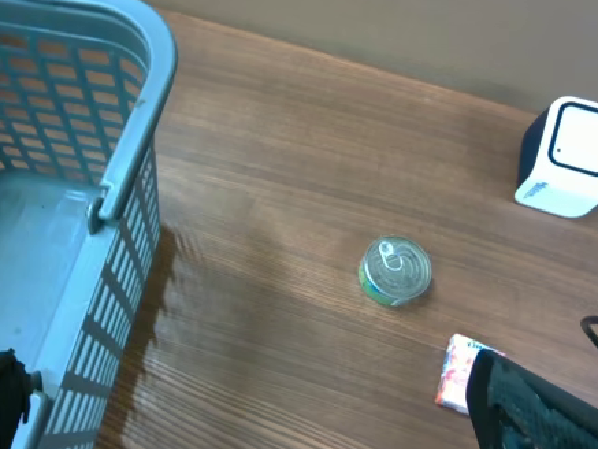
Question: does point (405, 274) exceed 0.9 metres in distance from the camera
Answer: no

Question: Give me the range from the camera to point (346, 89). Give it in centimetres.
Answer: approximately 66.7 centimetres

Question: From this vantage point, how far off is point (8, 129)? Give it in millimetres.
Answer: approximately 431 millimetres

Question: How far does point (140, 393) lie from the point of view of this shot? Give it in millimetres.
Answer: approximately 450 millimetres

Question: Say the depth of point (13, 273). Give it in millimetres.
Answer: approximately 455 millimetres

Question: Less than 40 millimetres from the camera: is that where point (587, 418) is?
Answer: no

